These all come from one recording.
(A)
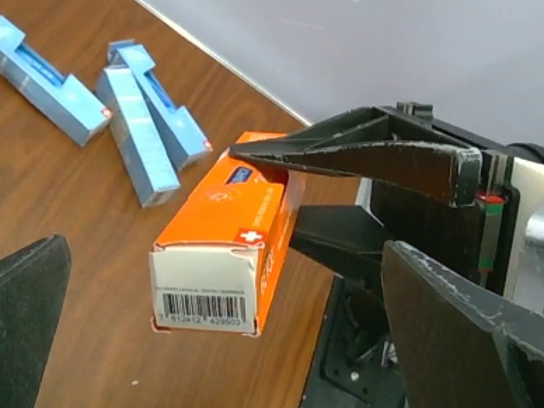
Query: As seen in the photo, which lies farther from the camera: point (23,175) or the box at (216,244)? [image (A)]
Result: Point (23,175).
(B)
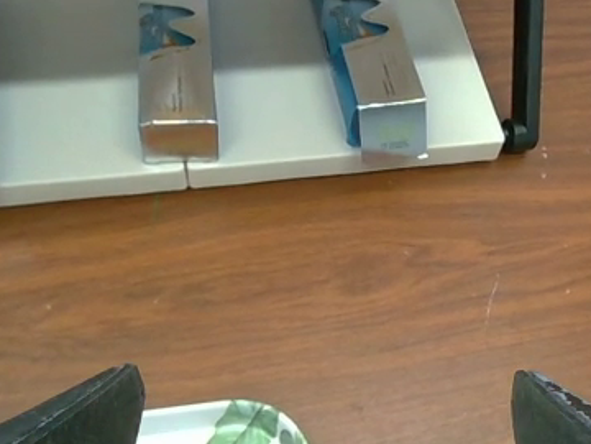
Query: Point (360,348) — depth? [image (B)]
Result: It's roughly 407 mm from the lens.
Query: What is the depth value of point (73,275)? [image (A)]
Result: Depth: 505 mm.
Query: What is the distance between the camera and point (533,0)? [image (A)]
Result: About 647 mm from the camera.
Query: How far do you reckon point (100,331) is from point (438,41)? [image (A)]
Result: Somewhere around 546 mm.
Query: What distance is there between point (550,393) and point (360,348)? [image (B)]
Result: Somewhere around 296 mm.
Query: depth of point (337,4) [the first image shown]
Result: 719 mm.
